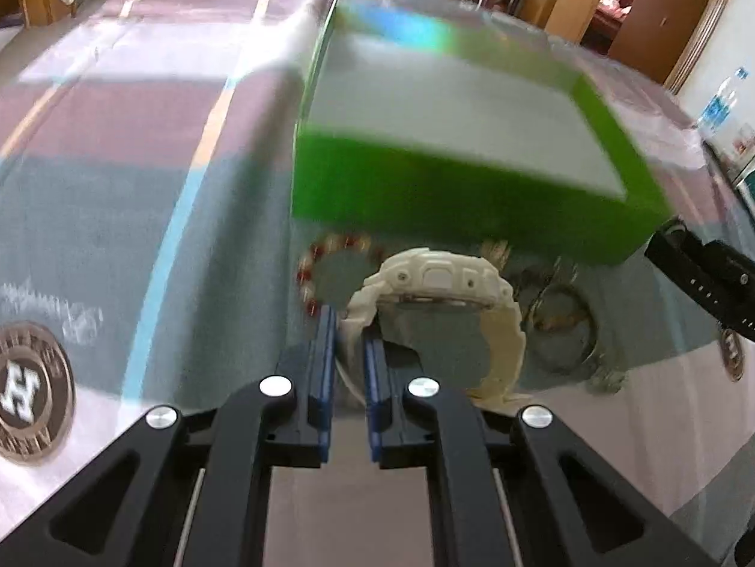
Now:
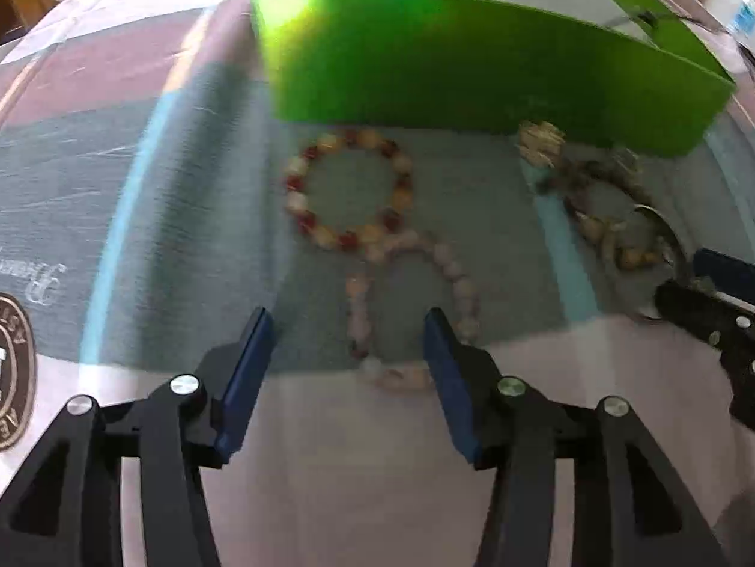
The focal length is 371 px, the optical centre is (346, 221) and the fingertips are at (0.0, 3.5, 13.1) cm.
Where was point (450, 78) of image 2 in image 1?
[432, 206]
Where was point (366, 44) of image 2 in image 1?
[371, 177]
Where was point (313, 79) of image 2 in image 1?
[326, 194]
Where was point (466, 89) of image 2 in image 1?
[443, 213]
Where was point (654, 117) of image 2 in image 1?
[593, 237]
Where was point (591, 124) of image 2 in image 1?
[542, 240]
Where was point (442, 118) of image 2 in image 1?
[421, 230]
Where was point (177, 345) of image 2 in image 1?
[211, 388]
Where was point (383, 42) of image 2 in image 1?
[384, 177]
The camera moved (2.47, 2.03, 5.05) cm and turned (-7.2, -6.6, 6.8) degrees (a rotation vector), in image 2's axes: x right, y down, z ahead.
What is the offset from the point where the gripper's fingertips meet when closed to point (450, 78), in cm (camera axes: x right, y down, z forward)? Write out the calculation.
Same point in image 1: (432, 206)
Lens distortion: too large to triangulate
Depth by eye ≈ 14.9 cm
Right of the camera ≈ 4.5 cm
Down from the camera ≈ -6.3 cm
From the fingertips = (right, down, depth) − fingertips = (4.5, -6.3, 14.9) − (0.0, 3.5, 13.1) = (4.5, -9.8, 1.8) cm
Between the fingers? no
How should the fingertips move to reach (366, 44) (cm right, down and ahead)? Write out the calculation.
Same point in image 1: (371, 177)
Lens distortion: too large to triangulate
Depth by eye ≈ 13.6 cm
Right of the camera ≈ 0.8 cm
Down from the camera ≈ -7.1 cm
From the fingertips = (right, down, depth) − fingertips = (0.8, -7.1, 13.6) − (0.0, 3.5, 13.1) = (0.8, -10.6, 0.5) cm
Between the fingers? no
